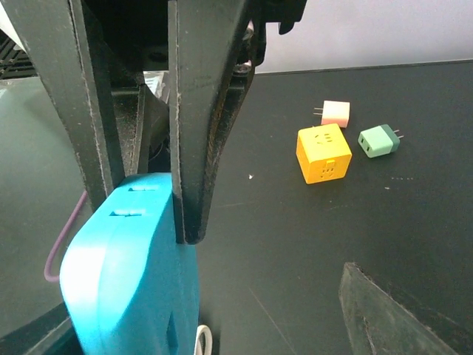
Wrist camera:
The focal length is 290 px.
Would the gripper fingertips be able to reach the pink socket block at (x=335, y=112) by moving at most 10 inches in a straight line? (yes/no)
no
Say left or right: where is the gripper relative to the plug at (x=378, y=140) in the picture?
left
